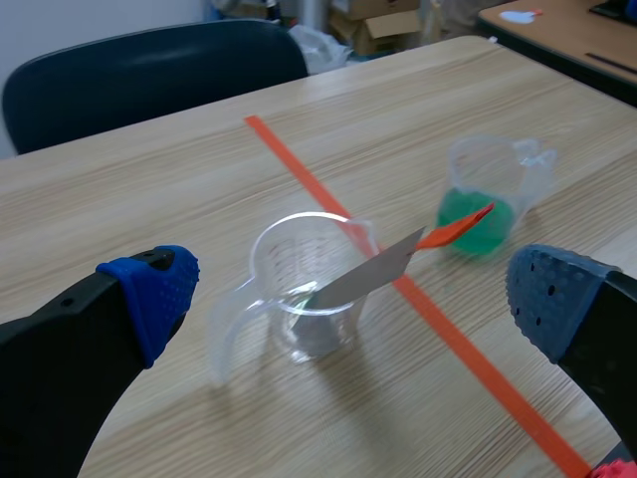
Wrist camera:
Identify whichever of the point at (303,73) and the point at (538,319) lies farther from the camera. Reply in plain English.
The point at (303,73) is the more distant one.
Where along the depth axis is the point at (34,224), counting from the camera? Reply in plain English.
It's about 41.0 cm away.
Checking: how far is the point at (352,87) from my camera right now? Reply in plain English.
The point at (352,87) sits about 62.4 cm away.
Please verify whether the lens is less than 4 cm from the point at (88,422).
No
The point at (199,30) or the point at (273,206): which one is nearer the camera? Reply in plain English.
The point at (273,206) is the nearer one.
